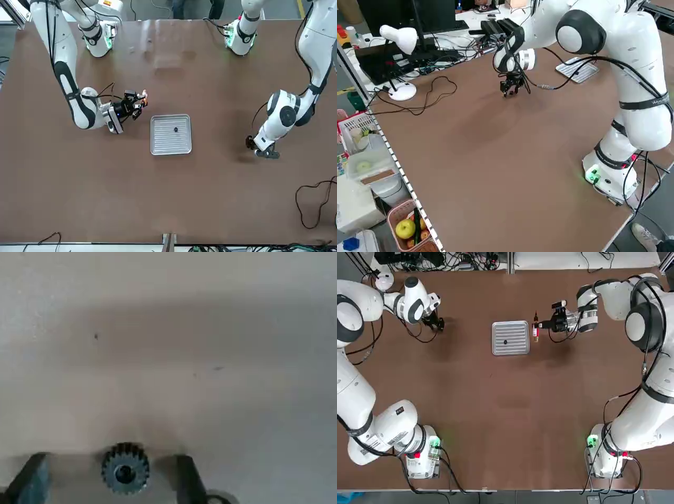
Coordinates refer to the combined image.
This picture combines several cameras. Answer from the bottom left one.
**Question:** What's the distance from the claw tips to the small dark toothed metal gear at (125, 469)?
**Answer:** 1.2 cm away.

